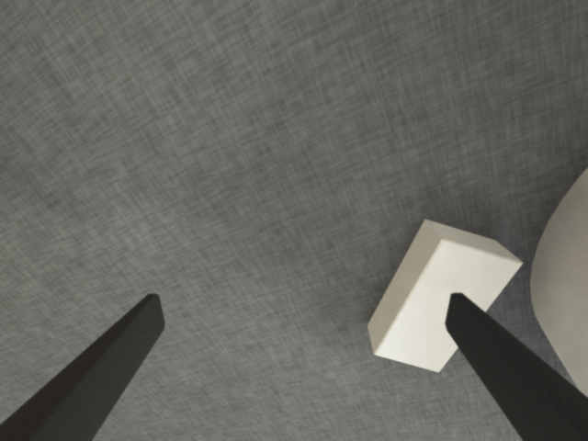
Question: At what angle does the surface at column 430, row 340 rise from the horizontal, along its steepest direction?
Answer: Around 0 degrees

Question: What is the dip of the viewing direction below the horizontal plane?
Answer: Around 66 degrees

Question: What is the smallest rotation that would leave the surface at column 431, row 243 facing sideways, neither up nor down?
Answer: Around 0 degrees

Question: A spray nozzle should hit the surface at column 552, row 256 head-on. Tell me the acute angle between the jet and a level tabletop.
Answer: Around 13 degrees

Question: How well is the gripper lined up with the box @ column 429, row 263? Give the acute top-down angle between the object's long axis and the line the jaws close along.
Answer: Around 73 degrees

